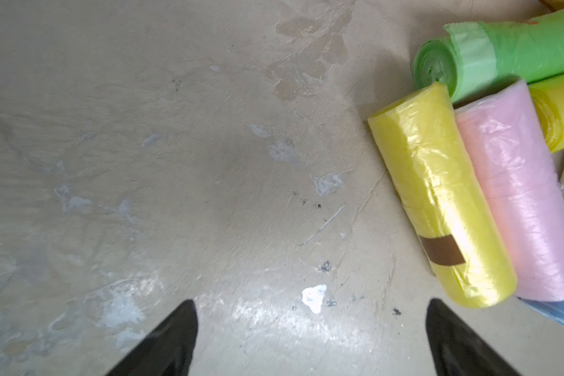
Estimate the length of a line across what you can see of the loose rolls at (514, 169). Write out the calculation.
Real span ≈ 13.0 cm
Endpoints: (489, 95), (559, 300)
Span in the image = √((559 - 489)² + (300 - 95)²) = 217 px
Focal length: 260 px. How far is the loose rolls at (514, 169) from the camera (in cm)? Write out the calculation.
Depth = focal length × real span / span in the image = 260 × 13.0 / 217 = 15.6 cm
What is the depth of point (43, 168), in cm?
12.8
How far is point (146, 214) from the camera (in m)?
0.140
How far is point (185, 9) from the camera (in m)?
0.144
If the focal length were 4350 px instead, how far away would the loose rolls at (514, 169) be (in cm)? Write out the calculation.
Depth = focal length × real span / span in the image = 4350 × 13.0 / 217 = 260.6 cm
